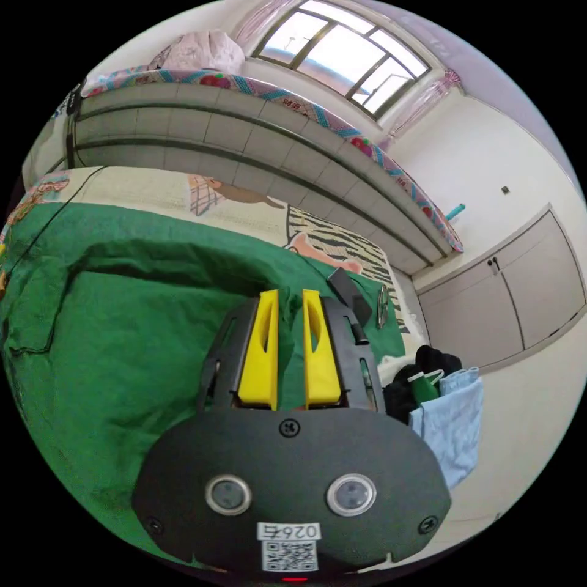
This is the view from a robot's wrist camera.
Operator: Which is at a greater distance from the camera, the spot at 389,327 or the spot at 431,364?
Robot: The spot at 389,327.
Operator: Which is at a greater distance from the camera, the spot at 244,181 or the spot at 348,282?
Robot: The spot at 244,181.
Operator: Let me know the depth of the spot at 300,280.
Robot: 45.3cm.
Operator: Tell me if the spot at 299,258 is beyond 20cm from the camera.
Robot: Yes.
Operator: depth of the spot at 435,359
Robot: 34.3cm.
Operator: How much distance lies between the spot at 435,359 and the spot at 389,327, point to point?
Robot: 24.3cm.
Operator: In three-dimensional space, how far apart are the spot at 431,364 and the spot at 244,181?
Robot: 125.8cm.
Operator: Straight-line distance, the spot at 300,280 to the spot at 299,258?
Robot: 7.4cm.
